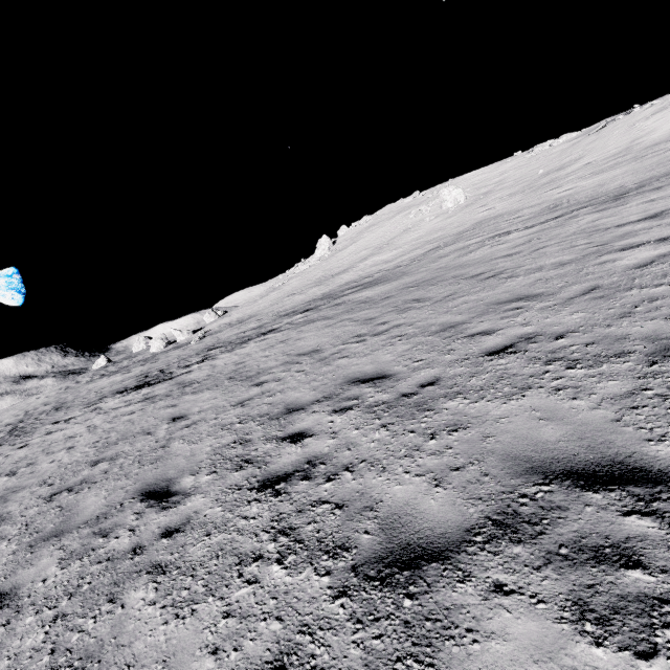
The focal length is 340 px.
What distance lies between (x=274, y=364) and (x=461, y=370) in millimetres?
6517

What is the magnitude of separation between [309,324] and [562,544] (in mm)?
13740

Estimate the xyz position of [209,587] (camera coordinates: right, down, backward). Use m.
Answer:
(-1.16, 2.34, -3.10)

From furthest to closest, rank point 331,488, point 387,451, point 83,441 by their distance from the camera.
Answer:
point 83,441 > point 387,451 > point 331,488

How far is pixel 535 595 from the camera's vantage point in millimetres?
2094

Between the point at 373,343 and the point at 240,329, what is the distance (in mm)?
21933

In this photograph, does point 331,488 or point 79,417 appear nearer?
point 331,488

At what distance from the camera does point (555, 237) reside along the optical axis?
12.6 metres

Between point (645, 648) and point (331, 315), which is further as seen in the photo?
point (331, 315)

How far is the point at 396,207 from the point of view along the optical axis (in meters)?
54.9

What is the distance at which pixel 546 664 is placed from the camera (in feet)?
5.82

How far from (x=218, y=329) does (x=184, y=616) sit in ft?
132

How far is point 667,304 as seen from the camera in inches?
196

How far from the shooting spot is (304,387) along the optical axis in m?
7.52

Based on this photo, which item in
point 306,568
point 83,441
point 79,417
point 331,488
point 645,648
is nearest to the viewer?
point 645,648

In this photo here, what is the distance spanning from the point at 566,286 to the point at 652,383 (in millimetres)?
4543

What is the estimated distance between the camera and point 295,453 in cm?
487

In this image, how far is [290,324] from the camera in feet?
59.6

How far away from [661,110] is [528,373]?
3922 centimetres

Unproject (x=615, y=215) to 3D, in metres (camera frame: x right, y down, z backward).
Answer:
(10.17, -4.35, -12.16)

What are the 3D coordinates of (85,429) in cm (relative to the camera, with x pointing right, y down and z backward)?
(-911, 346, -1223)

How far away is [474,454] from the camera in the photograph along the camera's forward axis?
3.48 m

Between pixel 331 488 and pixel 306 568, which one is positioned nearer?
pixel 306 568
